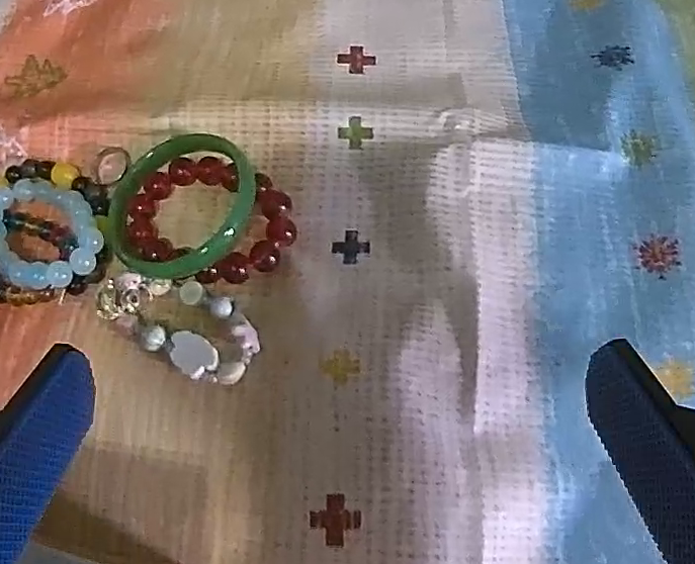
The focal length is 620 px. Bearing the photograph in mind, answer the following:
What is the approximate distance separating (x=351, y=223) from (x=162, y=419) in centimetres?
11.6

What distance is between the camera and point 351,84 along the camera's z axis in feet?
1.00

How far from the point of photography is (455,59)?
1.018ft

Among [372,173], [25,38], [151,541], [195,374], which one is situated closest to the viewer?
[151,541]

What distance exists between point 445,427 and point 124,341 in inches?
5.30

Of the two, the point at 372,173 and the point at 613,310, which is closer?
the point at 613,310

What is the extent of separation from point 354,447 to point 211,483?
56 millimetres

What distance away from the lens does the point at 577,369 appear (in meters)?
0.24

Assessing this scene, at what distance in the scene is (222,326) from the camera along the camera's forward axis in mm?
254

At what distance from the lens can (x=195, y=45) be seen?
1.040 ft

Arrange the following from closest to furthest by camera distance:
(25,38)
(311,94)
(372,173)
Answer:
(372,173) → (311,94) → (25,38)

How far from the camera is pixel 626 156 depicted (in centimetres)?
27.9

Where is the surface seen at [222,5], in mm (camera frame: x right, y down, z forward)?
(-74, -159, 332)

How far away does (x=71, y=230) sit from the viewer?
0.27 metres

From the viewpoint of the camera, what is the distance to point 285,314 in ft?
0.84

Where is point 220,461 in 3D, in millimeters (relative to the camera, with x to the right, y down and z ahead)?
(-48, 70, 230)

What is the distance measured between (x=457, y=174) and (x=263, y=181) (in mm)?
87

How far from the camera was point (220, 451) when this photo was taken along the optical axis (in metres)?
0.23

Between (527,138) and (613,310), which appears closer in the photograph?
(613,310)

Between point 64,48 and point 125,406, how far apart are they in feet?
0.72

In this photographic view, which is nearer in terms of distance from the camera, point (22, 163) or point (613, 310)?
point (613, 310)

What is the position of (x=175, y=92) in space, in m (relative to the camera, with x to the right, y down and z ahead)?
(-0.088, -0.095, 0.298)

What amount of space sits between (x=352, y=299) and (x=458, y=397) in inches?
2.32
